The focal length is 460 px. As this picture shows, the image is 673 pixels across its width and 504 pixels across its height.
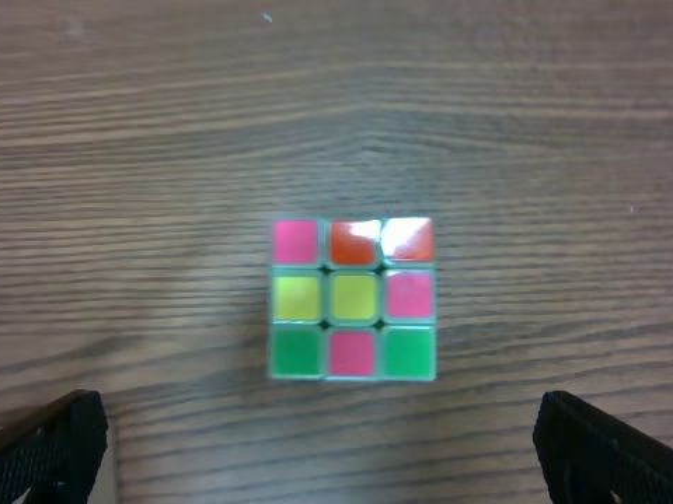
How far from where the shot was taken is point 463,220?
0.691 ft

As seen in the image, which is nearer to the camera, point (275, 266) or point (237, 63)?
point (275, 266)

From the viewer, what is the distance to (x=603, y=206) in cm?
21.1

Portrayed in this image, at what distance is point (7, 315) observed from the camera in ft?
0.680

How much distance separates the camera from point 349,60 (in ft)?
0.701

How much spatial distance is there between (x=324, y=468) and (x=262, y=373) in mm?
51

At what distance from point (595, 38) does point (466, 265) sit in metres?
0.121

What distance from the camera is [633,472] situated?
0.068 m

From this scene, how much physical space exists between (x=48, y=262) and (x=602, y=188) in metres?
0.260

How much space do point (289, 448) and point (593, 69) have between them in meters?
0.223

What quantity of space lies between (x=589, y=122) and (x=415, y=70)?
3.26 inches

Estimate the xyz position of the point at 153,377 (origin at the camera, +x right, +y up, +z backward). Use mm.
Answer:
(-85, -58, -206)

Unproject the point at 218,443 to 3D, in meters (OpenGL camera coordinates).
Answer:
(-0.054, -0.088, -0.205)

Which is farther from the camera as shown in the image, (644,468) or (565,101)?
(565,101)

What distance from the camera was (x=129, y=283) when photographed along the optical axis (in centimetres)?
20.8

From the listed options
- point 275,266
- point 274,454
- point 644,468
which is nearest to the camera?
point 644,468

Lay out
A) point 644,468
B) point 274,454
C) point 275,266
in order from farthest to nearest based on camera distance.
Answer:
point 274,454 > point 275,266 > point 644,468

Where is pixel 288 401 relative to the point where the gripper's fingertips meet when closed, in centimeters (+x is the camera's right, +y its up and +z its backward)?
(-1.7, -3.3, -11.2)

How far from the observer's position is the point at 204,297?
20.8cm

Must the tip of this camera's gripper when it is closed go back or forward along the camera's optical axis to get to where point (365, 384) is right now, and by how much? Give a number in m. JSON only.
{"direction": "forward", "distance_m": 0.112}

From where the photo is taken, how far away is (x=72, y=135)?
21.1 cm

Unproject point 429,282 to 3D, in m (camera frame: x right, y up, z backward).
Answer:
(0.031, -0.010, -0.152)

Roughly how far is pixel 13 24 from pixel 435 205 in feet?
0.745

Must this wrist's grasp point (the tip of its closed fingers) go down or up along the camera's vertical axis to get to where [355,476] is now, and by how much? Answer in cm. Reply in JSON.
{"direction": "down", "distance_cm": 6.7}

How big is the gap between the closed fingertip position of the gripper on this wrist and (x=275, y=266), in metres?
0.067

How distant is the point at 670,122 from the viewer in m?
0.213

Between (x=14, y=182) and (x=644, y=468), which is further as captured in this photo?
(x=14, y=182)
